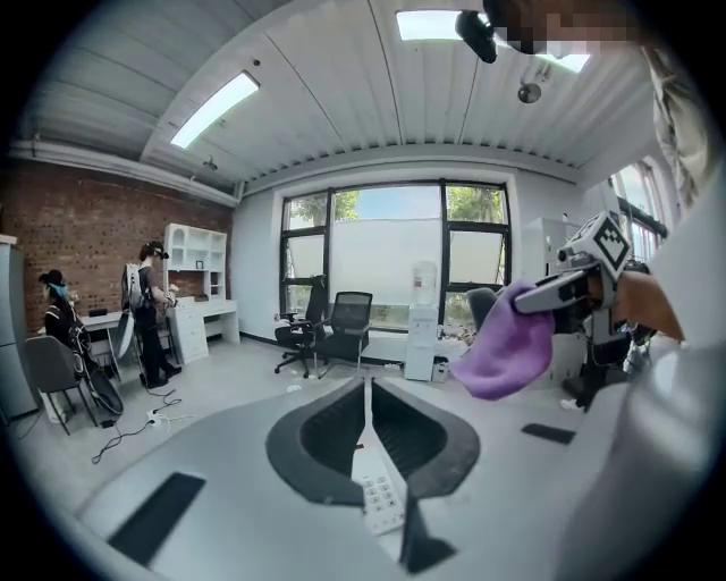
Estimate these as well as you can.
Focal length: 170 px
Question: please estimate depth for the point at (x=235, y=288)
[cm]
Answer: Its depth is about 281.6 cm.

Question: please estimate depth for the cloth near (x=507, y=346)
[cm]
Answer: Its depth is about 16.6 cm.

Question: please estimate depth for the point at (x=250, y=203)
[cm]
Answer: Its depth is about 264.0 cm.

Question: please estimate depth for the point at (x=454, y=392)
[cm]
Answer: Its depth is about 155.9 cm.

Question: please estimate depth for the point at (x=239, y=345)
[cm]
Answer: Its depth is about 243.3 cm.

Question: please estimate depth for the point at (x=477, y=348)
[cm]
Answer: Its depth is about 19.0 cm.

